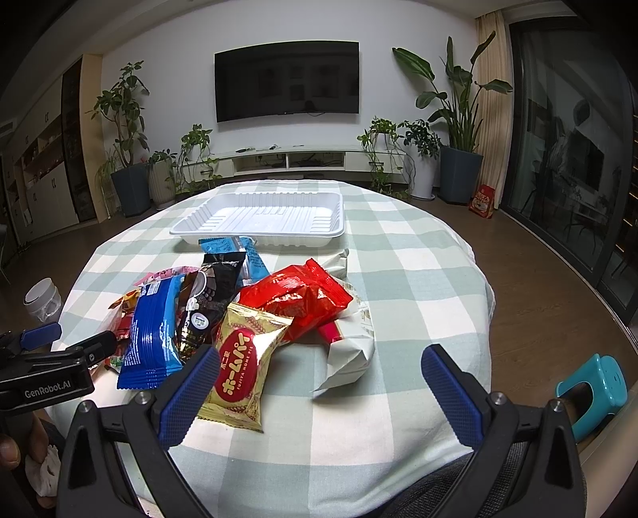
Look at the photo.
Quick one: depth of the spot at (177,396), in inches? -> 2.6
How far back from the lens is the spot at (315,293), in inches? -> 7.1
Quick sanity check: the spot at (493,104) more than 20 inches out from the camera? Yes or no? -> Yes.
Say how far the spot at (481,146) is from the spot at (289,81). Measure in inches. -> 75.8
Estimate, in the real 3D scene, the distance from the spot at (493,104) to the spot at (315,293). Measure in inches. -> 107.7
Along the viewing direction, how far away is the spot at (291,389), in inches? -> 6.2
What's the camera depth reading for the spot at (311,464), in inches? -> 4.4
